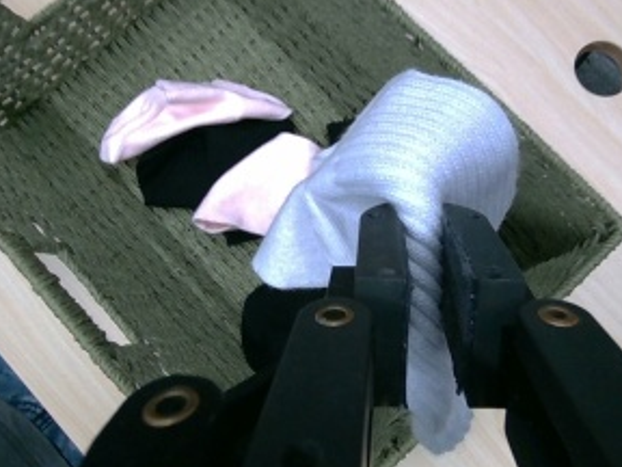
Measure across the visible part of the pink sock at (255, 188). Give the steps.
True size ≈ 8.6 cm
Edge pixels: (224, 230), (295, 134)
Apparent size = √((295 - 224)² + (230 - 134)²) = 119 px
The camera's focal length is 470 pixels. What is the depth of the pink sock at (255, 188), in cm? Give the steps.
Depth = focal length × true size / apparent size = 470 × 8.6 / 119 = 34.0 cm
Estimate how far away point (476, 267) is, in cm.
8.0
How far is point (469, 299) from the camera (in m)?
0.079
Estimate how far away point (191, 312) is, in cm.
36.5
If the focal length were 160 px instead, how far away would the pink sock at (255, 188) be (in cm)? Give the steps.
Depth = focal length × true size / apparent size = 160 × 8.6 / 119 = 11.6 cm
